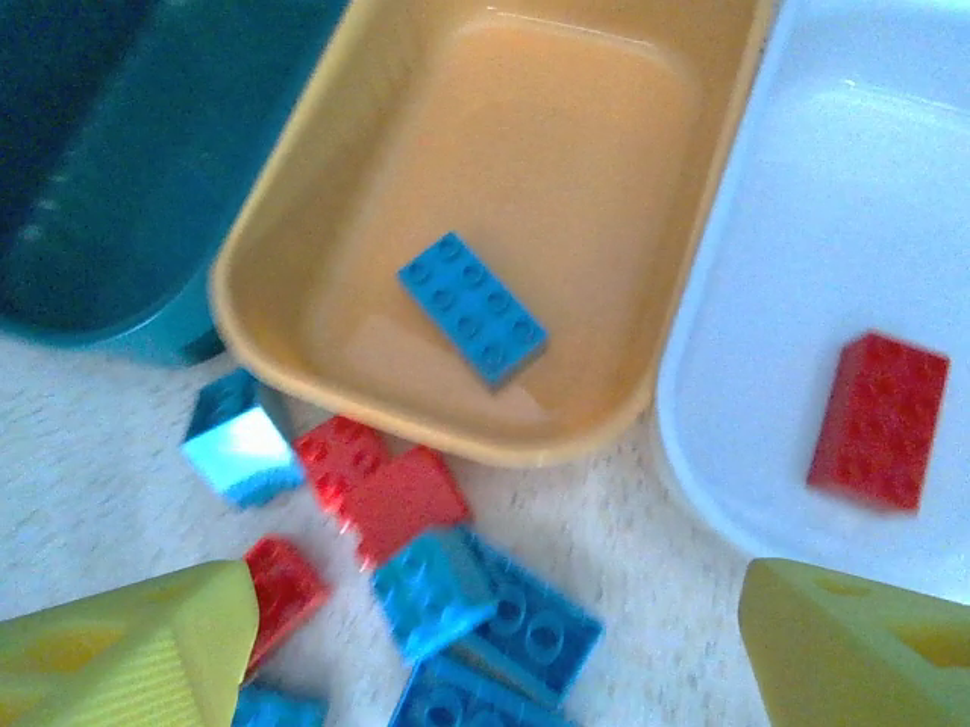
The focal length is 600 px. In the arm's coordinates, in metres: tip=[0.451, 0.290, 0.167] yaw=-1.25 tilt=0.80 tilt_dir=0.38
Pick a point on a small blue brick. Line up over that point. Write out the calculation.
Small blue brick: pixel (432, 589)
Where the gripper would land: (518, 582)
Gap right in the picture ≈ -0.027 m
Gap up in the picture ≈ -0.002 m
Picture right, in the arm's axes = (cos(yaw), sin(yaw)) = (cos(-1.25), sin(-1.25)) = (0.315, -0.949)
Picture up, in the arm's axes = (-sin(yaw), cos(yaw)) = (0.949, 0.315)
Move = gap right × picture right + gap up × picture up = -0.027 × (0.315, -0.949) + (-0.002) × (0.949, 0.315) = (-0.010, 0.025) m
Target = tip + move = (0.451, 0.290) + (-0.010, 0.025) = (0.441, 0.315) m
Distance to move = √((-0.010)² + 0.025²) = 0.027 m
Lined up before the move (within 0.02 m)? 0.027 ≥ 0.02, so no
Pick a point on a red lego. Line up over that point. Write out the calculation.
Red lego: pixel (887, 393)
Where the gripper would land: (518, 582)
Gap right in the picture ≈ 0.141 m
Gap up in the picture ≈ 0.066 m
Picture right, in the arm's axes = (cos(yaw), sin(yaw)) = (cos(-1.25), sin(-1.25)) = (0.315, -0.949)
Picture up, in the arm's axes = (-sin(yaw), cos(yaw)) = (0.949, 0.315)
Move = gap right × picture right + gap up × picture up = 0.141 × (0.315, -0.949) + 0.066 × (0.949, 0.315) = (0.107, -0.113) m
Target = tip + move = (0.451, 0.290) + (0.107, -0.113) = (0.558, 0.177) m
Distance to move = √(0.107² + (-0.113)²) = 0.156 m
Lined up before the move (within 0.02 m)? 0.156 ≥ 0.02, so no
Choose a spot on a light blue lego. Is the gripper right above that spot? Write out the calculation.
Light blue lego: pixel (237, 438)
Where the gripper would land: (518, 582)
Gap right in the picture ≈ -0.106 m
Gap up in the picture ≈ 0.053 m
Picture right, in the arm's axes = (cos(yaw), sin(yaw)) = (cos(-1.25), sin(-1.25)) = (0.315, -0.949)
Picture up, in the arm's axes = (-sin(yaw), cos(yaw)) = (0.949, 0.315)
Move = gap right × picture right + gap up × picture up = -0.106 × (0.315, -0.949) + 0.053 × (0.949, 0.315) = (0.017, 0.117) m
Target = tip + move = (0.451, 0.290) + (0.017, 0.117) = (0.468, 0.407) m
Distance to move = √(0.017² + 0.117²) = 0.118 m
Lined up (within 0.02 m)? 0.118 ≥ 0.02, so no
